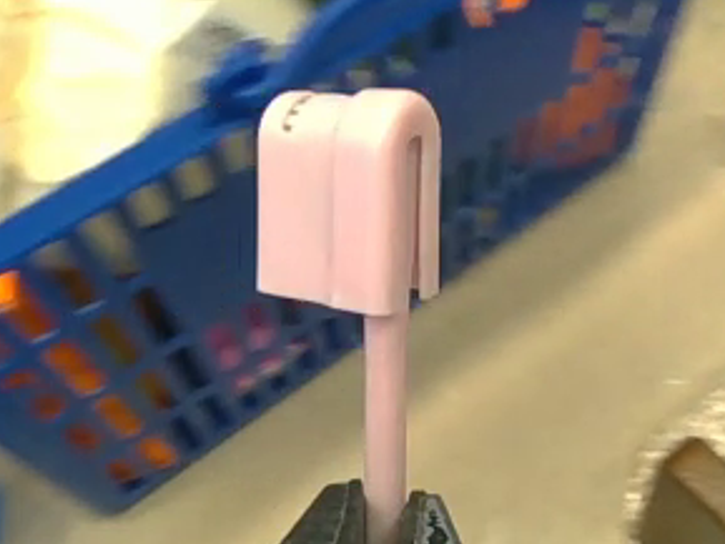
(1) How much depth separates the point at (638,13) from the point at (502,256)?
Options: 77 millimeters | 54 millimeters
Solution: 77 millimeters
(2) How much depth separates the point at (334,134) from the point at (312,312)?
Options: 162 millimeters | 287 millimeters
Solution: 287 millimeters
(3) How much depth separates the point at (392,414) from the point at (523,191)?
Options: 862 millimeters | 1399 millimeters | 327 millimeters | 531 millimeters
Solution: 327 millimeters
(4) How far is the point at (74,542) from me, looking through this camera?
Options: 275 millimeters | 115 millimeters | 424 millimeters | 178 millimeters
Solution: 424 millimeters
